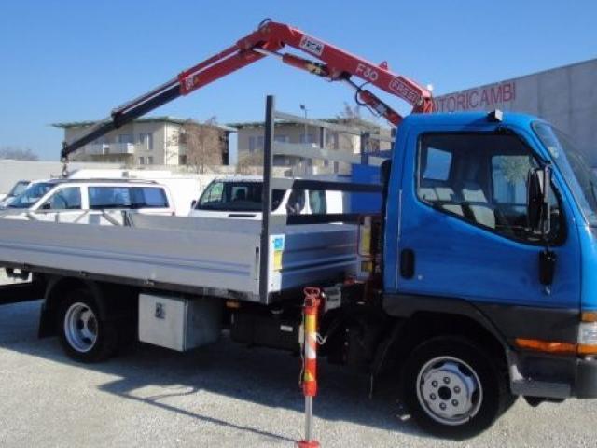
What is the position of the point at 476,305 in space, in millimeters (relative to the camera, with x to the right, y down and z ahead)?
(1294, 595, 4926)

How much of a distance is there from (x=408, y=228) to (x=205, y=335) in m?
2.39

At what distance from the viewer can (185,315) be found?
621 centimetres

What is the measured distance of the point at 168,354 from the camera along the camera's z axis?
7.78m

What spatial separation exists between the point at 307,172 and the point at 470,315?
2.98 m

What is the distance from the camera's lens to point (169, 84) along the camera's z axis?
35.7ft

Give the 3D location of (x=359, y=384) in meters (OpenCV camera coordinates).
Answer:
(0.60, 1.58, 6.66)

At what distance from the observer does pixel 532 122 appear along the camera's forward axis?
486cm

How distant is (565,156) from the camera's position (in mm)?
4848

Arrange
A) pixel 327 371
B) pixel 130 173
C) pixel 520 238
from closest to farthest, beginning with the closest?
pixel 520 238 → pixel 327 371 → pixel 130 173

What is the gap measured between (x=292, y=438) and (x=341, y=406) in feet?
3.04

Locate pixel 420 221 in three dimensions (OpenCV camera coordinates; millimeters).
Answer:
(912, -17, 5066)

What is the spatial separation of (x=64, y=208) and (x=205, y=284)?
8257 millimetres

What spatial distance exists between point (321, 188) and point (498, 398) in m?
2.48

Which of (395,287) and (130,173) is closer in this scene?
(395,287)

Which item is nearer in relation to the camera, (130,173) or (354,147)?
(354,147)

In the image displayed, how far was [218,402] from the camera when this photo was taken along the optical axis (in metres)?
6.00

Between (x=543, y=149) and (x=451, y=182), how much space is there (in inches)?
27.7

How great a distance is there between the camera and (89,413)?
223 inches

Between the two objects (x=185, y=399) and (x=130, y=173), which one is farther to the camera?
(x=130, y=173)

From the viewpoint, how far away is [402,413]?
18.9 feet

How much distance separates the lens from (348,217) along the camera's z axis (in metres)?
6.93

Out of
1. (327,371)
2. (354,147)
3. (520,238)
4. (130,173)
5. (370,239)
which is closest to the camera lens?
(520,238)
